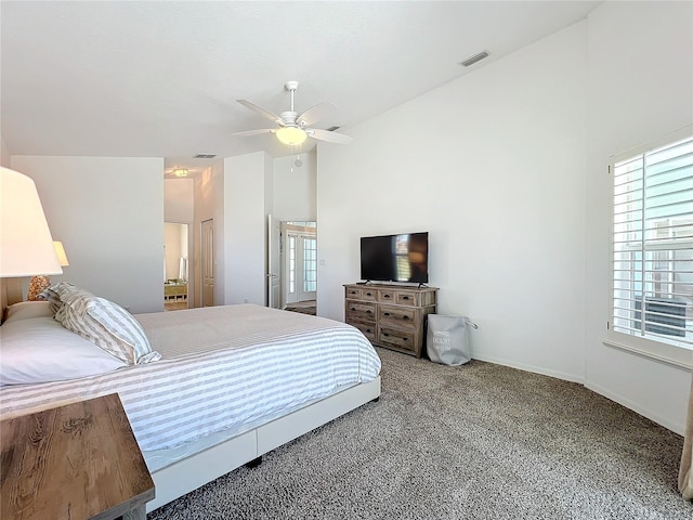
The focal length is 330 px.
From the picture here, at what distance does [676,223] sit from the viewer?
2.21 meters

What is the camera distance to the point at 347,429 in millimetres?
2219

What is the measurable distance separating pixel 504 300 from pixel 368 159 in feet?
9.15

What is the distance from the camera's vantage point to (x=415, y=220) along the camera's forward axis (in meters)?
4.42

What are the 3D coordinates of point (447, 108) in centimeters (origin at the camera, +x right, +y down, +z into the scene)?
(124, -185, 407)

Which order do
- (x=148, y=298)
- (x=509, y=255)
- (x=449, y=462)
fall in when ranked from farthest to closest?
(x=148, y=298), (x=509, y=255), (x=449, y=462)

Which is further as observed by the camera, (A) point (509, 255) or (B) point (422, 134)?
(B) point (422, 134)

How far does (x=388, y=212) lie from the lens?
15.6 feet

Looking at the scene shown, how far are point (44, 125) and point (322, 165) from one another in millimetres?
3752

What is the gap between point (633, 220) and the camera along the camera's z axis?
2508mm

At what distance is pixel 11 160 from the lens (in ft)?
17.1

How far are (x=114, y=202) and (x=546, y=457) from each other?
261 inches

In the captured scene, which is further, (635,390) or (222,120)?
(222,120)

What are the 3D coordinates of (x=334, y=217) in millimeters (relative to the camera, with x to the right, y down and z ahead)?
(-209, -717, 5574)

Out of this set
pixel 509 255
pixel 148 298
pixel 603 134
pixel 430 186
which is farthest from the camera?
pixel 148 298

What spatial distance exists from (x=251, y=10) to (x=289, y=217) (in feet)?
13.4

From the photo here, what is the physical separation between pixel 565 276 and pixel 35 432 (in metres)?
3.73

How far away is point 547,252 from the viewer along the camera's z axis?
129 inches

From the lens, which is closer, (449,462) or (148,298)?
(449,462)

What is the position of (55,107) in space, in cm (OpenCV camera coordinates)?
(-339, -177, 387)

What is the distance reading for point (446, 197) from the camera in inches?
161

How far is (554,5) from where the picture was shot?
9.35 feet

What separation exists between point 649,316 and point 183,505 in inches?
124
